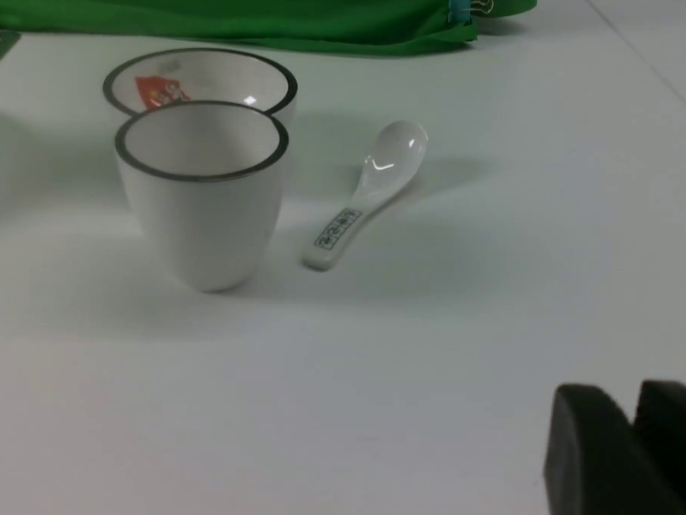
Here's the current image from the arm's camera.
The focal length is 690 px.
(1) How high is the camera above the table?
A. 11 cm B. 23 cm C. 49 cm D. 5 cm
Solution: B
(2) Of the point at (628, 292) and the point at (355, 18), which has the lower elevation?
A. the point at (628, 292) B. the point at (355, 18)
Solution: A
